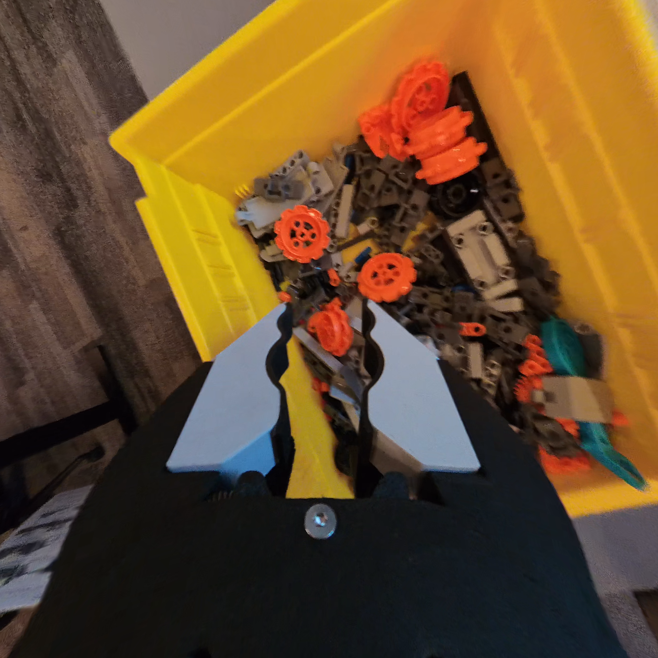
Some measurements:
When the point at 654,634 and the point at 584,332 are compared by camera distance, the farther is the point at 654,634.
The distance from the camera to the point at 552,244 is 0.166 m.
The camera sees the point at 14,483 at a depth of 1.214 m.
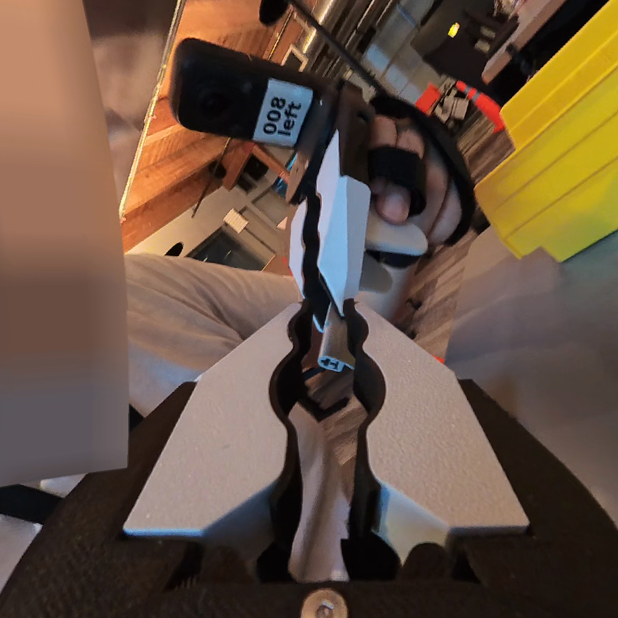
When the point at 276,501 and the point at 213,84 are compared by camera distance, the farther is the point at 213,84.
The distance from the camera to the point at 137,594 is 0.055 m.
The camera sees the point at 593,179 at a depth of 0.278 m.
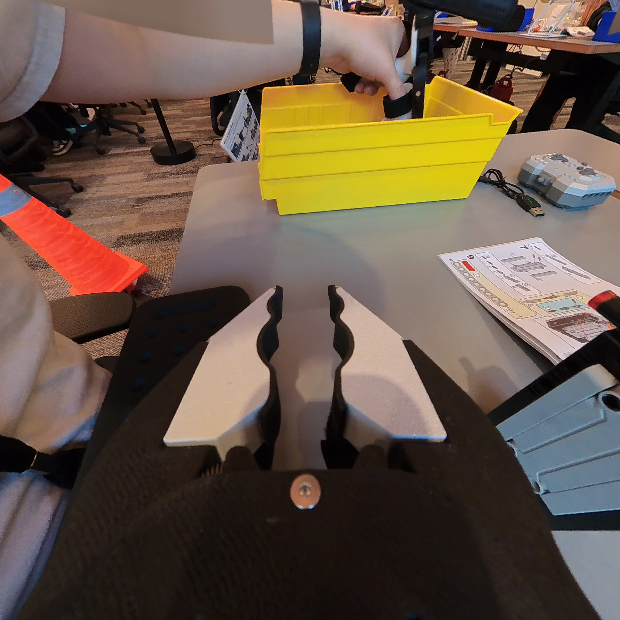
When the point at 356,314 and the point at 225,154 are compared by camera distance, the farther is the point at 225,154.
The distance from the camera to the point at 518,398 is 0.133 m.
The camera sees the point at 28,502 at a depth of 0.140 m.
